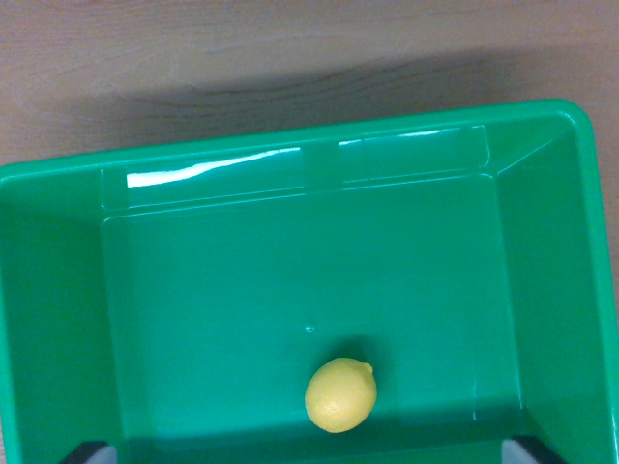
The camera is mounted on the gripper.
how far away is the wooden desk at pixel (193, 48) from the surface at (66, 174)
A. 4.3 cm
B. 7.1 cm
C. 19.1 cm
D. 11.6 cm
C

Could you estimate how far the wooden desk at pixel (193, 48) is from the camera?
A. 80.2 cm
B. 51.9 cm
B

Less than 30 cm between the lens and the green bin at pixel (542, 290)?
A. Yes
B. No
B

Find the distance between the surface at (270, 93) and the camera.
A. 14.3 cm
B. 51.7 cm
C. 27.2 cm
B

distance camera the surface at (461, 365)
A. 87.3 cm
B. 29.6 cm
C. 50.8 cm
C

